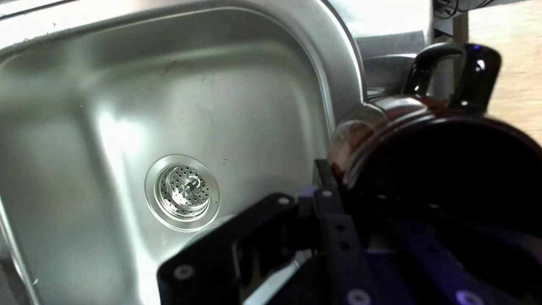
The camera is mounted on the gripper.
Find the distance between the stainless sink at (x=236, y=106) and the camera. (in cm) Format: JSON
Answer: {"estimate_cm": 40}
Tell me: the surface at (x=148, y=192) or the surface at (x=47, y=149), which is nearer the camera? Format: JSON
Answer: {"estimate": "surface at (x=47, y=149)"}
Distance of the surface at (x=234, y=90) from camera < 27 centimeters? Format: JSON
Answer: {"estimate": false}
Need depth of the surface at (x=235, y=214) from the camera. (in cm) Format: JSON
Answer: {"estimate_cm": 44}
Tell me the distance from the viewpoint to the surface at (x=28, y=195). (in cm) Format: JSON
Answer: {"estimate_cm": 37}
Estimate how far the stainless sink at (x=236, y=106) lies from the surface at (x=47, y=149) in the physical scene. (in cm) Format: JSON
Answer: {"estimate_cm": 24}
If I'm looking through this camera, how far away is the surface at (x=90, y=250)? (in cm) Format: JSON
Answer: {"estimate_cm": 43}
